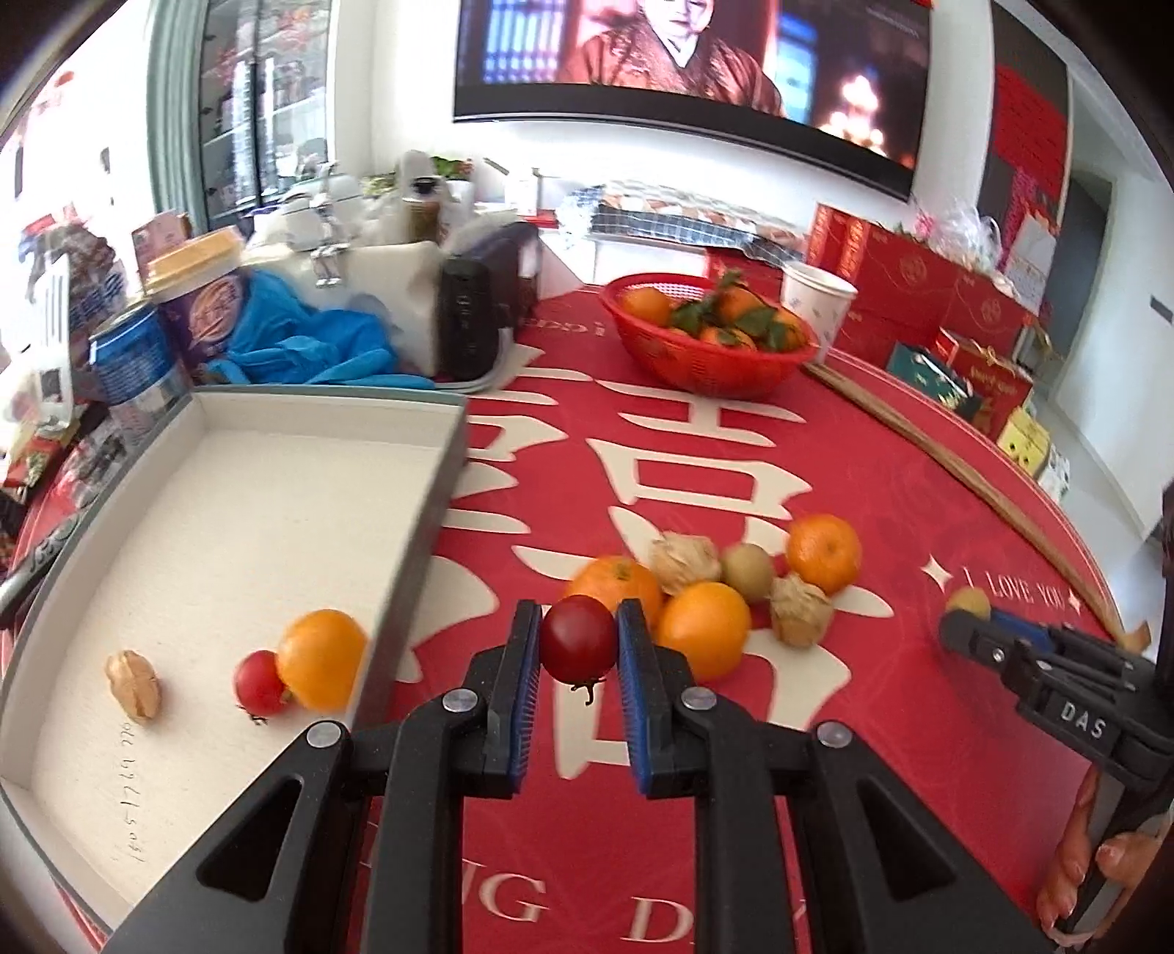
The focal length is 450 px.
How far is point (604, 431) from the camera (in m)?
0.265
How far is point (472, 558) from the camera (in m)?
0.194
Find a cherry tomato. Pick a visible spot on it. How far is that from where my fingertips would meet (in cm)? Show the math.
Where the fingertips would meet: at (575, 619), depth ≈ 13.1 cm
Cherry tomato: at (577, 637), depth ≈ 10.6 cm
Ahead = object depth - fingertip depth = 10.6 - 13.1 = -2.5 cm
Right of the fingertips ≈ 0.0 cm
Down from the fingertips ≈ -0.2 cm
Distance = sqrt(ahead^2 + right^2 + down^2) = sqrt((-2.5)^2 + 0.0^2 + (-0.2)^2) = 2.5 cm
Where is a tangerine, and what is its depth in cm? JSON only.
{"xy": [825, 555], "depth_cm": 17.0}
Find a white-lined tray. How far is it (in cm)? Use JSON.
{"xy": [266, 508], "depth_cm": 19.7}
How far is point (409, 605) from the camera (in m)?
0.160
